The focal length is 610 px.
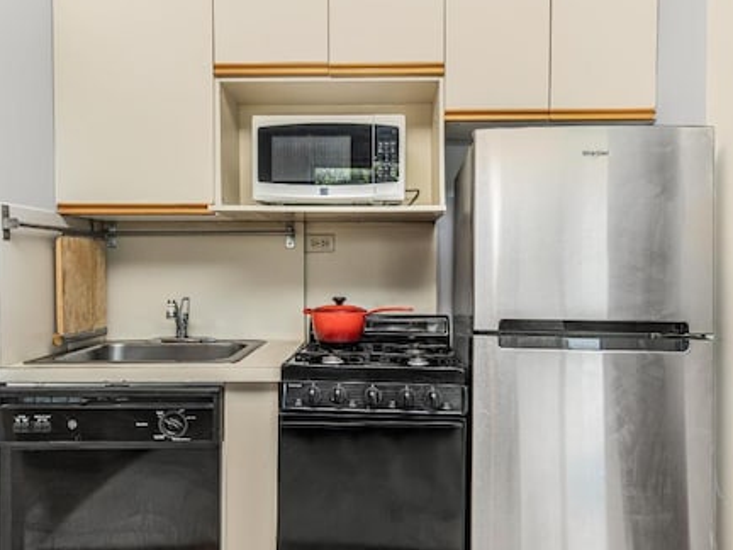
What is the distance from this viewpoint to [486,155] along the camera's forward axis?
5.22ft

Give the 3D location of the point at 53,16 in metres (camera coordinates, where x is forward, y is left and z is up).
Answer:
(1.96, 1.01, 0.84)

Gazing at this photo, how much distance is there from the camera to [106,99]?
1.97 metres

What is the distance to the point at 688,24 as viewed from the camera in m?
1.80

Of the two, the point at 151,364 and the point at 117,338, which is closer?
the point at 151,364

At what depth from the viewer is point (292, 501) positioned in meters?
1.60

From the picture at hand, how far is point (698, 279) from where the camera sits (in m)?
1.56

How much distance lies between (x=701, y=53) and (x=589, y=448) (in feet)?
3.79

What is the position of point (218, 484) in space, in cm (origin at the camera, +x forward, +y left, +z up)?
(163, 40, -57)

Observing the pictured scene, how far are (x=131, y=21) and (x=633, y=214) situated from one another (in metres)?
1.63

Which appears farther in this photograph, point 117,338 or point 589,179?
point 117,338

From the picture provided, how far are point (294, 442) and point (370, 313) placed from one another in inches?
23.8

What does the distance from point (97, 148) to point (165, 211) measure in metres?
0.30

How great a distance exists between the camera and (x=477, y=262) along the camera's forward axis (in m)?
1.59

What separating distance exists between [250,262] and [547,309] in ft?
3.85

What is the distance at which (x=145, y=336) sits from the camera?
2291mm

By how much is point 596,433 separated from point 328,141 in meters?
1.14

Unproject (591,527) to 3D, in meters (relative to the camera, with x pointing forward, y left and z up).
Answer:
(1.54, -0.57, -0.64)

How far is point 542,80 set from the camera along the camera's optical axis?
196 cm

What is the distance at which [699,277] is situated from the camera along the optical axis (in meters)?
1.56

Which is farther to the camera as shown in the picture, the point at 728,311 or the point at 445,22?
the point at 445,22
